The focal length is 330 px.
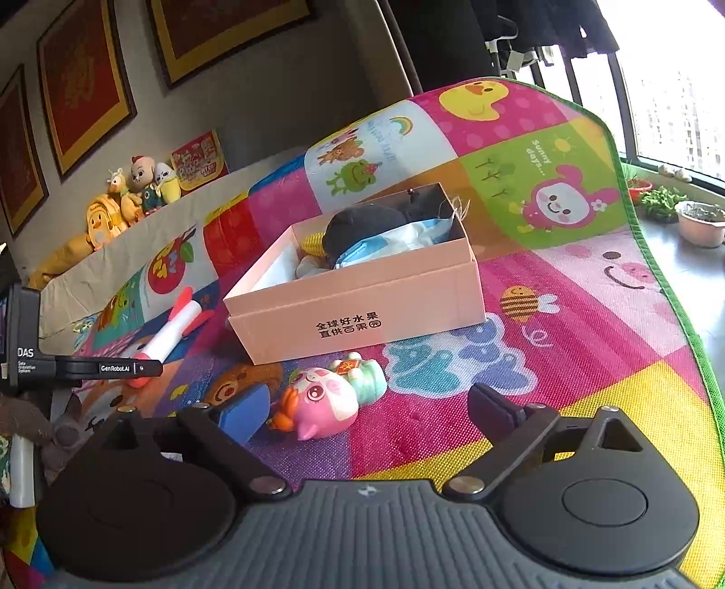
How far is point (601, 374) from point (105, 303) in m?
1.761

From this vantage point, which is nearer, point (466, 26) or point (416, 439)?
point (416, 439)

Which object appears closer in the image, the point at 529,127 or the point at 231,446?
the point at 231,446

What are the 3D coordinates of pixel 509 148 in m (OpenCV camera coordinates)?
(0.195, -0.214, 0.398)

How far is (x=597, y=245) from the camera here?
294 millimetres

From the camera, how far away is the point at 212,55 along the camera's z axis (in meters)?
0.989

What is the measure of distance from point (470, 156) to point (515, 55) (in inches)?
45.47

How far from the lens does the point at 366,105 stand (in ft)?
3.621

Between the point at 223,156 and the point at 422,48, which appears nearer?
the point at 422,48

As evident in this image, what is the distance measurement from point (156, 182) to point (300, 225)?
1222 mm

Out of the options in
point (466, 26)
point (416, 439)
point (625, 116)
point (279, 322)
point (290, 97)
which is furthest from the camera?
point (625, 116)

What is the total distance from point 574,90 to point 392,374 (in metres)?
3.268

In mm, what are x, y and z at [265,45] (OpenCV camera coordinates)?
(-401, -1020, 1001)

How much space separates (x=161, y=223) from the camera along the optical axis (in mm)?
1123

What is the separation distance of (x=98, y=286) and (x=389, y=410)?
1.671 m

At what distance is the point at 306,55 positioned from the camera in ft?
3.351

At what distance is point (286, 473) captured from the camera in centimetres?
17.4

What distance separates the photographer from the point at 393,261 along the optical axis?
22.4 cm

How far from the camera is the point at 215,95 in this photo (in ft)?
3.573

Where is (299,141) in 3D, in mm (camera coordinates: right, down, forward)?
(-259, -624, 1168)

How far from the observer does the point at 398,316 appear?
0.803 ft

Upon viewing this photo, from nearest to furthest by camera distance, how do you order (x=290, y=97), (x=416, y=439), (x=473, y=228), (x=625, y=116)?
1. (x=416, y=439)
2. (x=473, y=228)
3. (x=290, y=97)
4. (x=625, y=116)

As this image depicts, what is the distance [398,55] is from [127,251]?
50.10 inches
